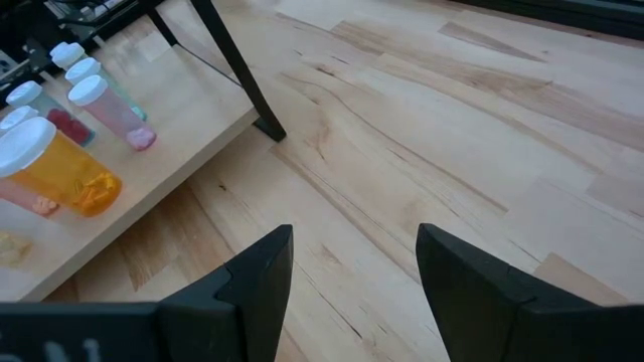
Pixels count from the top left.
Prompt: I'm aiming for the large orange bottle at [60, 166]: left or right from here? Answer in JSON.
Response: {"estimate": "left"}

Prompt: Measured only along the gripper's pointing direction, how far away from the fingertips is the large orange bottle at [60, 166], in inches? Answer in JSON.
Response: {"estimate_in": 4.3}

